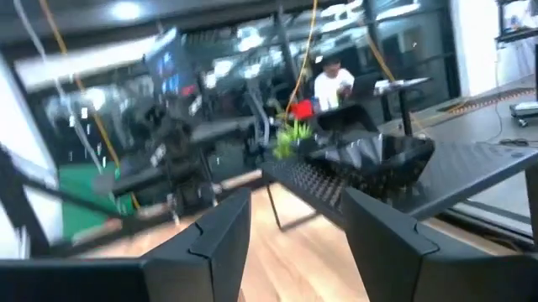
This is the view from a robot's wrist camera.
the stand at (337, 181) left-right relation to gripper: right
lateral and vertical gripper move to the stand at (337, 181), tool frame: right 2.6 inches, down 3.8 inches
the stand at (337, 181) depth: 13.1 inches
